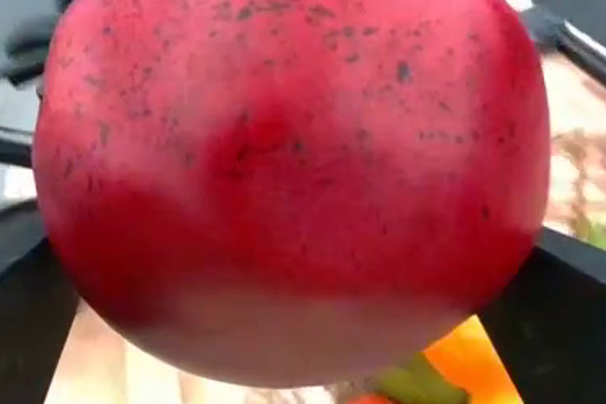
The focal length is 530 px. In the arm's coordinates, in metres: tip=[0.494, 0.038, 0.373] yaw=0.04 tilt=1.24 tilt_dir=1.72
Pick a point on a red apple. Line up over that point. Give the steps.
Red apple: pixel (298, 140)
Where the gripper would land: (278, 216)
Gap right in the image ≈ 0.011 m
Gap up in the image ≈ -0.023 m (measured in the arm's xy plane; from this camera angle, the point appears above the landing spot)
Image right, in the arm's axes = (cos(yaw), sin(yaw)) = (cos(0.04), sin(0.04)) = (0.999, 0.040)
Image up, in the arm's axes = (-sin(yaw), cos(yaw)) = (-0.040, 0.999)
Move = gap right × image right + gap up × image up = 0.011 × (0.999, 0.040) + (-0.023) × (-0.040, 0.999) = (0.012, -0.023) m
New position = tip + move = (0.494, 0.038) + (0.012, -0.023) = (0.506, 0.015) m
Distance to move = √(0.012² + (-0.023)²) = 0.026 m
Lined up to begin with (within 0.02 m)? 0.026 ≥ 0.02, so no
